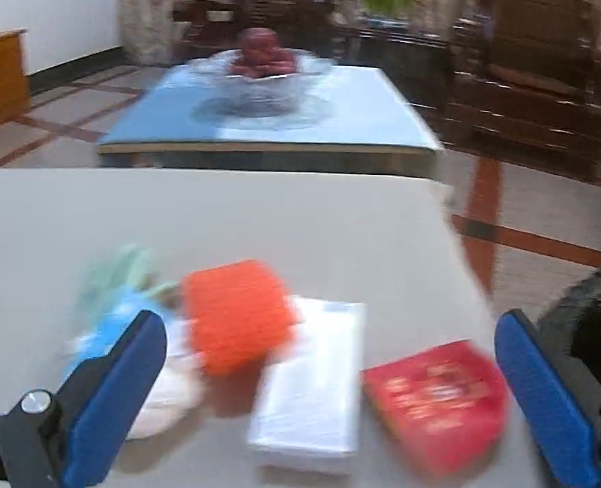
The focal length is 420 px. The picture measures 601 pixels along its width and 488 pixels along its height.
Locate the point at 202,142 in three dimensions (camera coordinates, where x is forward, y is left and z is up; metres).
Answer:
(0.641, 0.155, 0.156)

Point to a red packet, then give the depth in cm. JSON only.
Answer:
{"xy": [436, 398], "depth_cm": 23.6}

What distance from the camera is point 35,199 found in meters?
0.485

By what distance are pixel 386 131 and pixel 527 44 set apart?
6.371ft

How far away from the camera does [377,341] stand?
0.318m

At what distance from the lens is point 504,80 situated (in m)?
1.750

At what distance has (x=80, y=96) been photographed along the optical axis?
8.818ft

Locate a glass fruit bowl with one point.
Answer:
[260, 82]

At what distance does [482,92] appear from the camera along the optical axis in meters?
1.753

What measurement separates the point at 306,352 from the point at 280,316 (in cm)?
2.8

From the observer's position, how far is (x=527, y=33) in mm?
1946

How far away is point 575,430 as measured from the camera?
6.3cm

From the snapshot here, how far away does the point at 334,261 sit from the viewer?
401 millimetres

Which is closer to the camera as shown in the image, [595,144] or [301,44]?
[595,144]

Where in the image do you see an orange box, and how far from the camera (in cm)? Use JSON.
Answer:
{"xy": [236, 316], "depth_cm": 27.0}

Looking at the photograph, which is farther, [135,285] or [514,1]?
[514,1]

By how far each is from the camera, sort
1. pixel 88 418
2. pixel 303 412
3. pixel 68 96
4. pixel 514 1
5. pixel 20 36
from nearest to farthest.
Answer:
pixel 88 418 < pixel 303 412 < pixel 514 1 < pixel 20 36 < pixel 68 96

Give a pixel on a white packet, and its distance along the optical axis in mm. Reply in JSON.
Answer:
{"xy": [315, 398], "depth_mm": 241}

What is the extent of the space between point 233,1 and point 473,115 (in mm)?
1862

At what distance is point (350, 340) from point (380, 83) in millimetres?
844

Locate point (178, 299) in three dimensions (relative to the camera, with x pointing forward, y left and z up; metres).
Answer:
(0.338, 0.101, -0.047)
